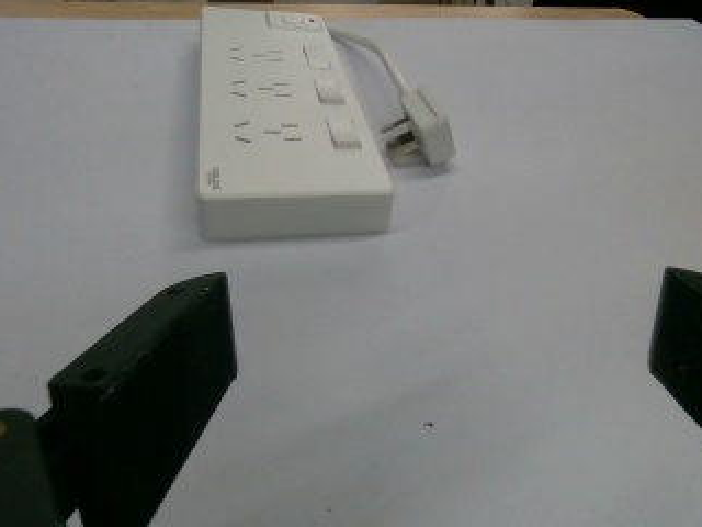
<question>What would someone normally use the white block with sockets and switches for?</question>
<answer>Powering several electrical devices</answer>
<question>farther from camera: pixel (84, 75) or pixel (595, 471)?</question>
<answer>pixel (84, 75)</answer>
<question>What's the distance to pixel (481, 438) from the camera position, in m?</question>
<answer>about 0.163 meters</answer>
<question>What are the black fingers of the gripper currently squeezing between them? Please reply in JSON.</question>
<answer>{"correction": "The black gripper fingers are open and not squeezing anything", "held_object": null}</answer>
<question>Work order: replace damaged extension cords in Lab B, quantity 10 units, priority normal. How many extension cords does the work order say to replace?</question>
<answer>10 units</answer>
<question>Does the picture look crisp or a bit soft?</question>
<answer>A bit soft and grainy</answer>
<question>Tell me the distance from the camera to pixel (117, 389). Measure in m.</question>
<answer>about 0.065 meters</answer>
<question>Need depth of the spot near (286, 132) from the camera. Measure in m.</question>
<answer>about 0.240 meters</answer>
